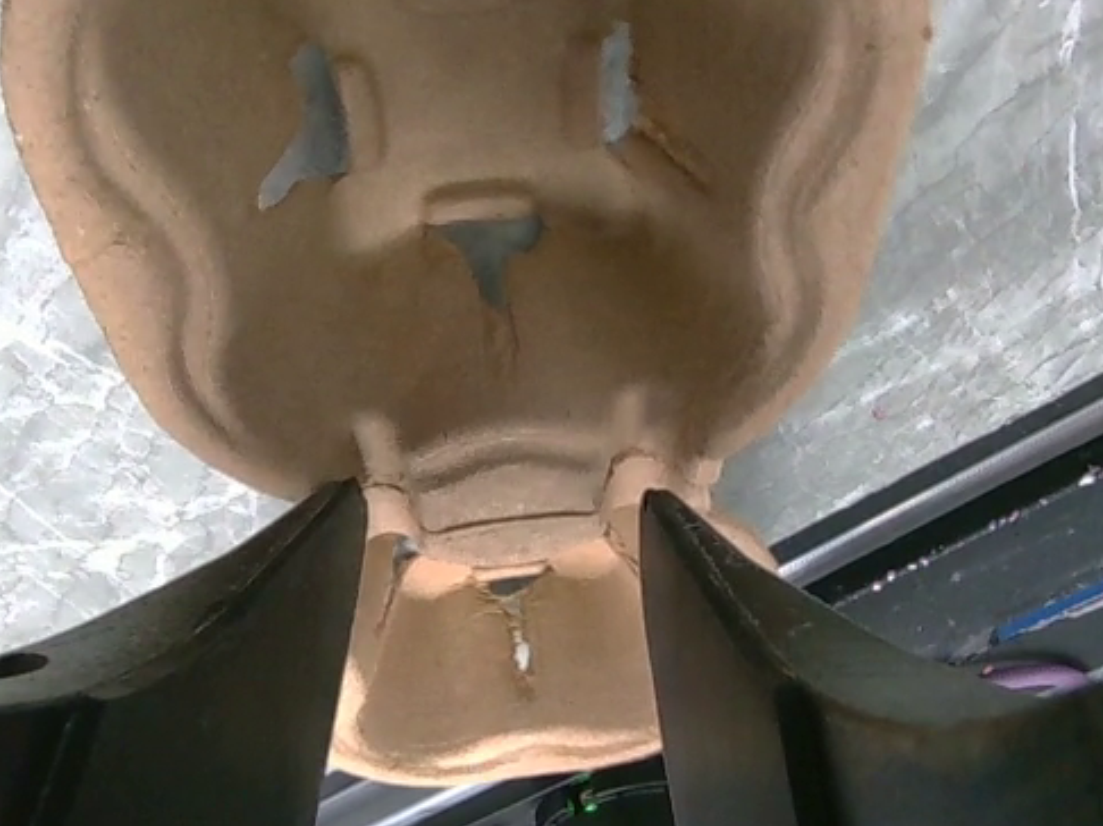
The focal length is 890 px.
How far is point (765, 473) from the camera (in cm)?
22.4
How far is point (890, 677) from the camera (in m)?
0.07
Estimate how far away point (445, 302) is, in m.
0.15
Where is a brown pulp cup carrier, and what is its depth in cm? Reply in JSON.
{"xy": [464, 169], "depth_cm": 15.0}
